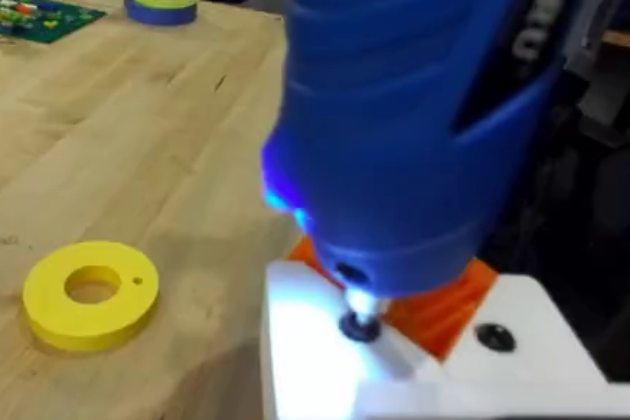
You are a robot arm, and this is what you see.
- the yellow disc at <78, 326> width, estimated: 8.5 cm.
